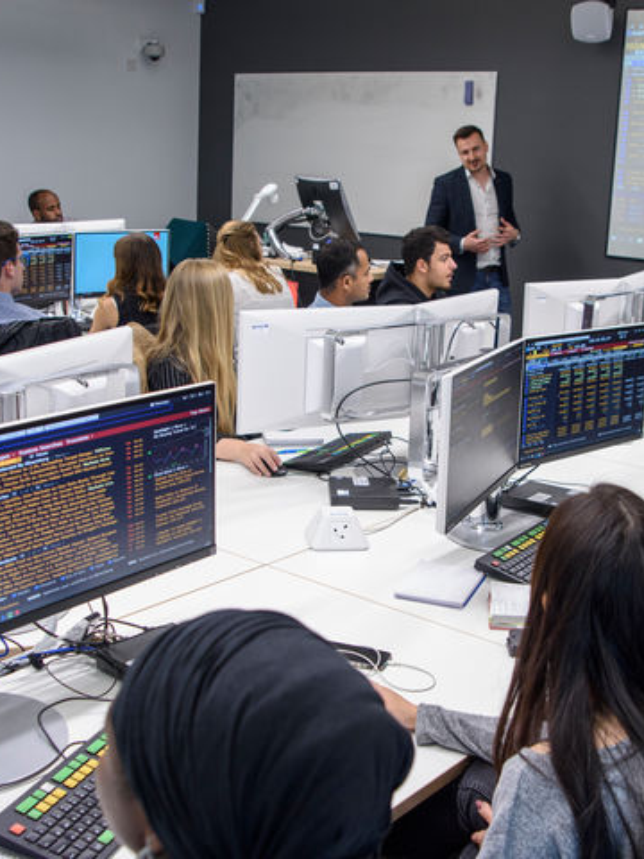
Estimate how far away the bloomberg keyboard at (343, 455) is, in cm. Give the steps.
Opposite edges: (295, 471), (389, 431)
Real span ≈ 30.0 cm
Span in the image = √((389 - 295)² + (471 - 431)²) = 102 px
Focal length ≈ 1030 px
Distance from the camera = focal length · real span / span in the image = 1030 · 30.0 / 102 = 302.9 cm
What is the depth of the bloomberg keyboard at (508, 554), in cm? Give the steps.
Opposite edges: (474, 565), (547, 521)
Real span ≈ 18.8 cm
Span in the image = √((547 - 474)² + (565 - 521)²) = 85 px
Distance from the camera = focal length · real span / span in the image = 1030 · 18.8 / 85 = 227.8 cm
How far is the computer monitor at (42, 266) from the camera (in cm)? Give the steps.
Opposite edges: (45, 233), (45, 309)
Real span ≈ 36.8 cm
Span in the image = 309 - 233 = 76 px
Distance from the camera = focal length · real span / span in the image = 1030 · 36.8 / 76 = 498.7 cm
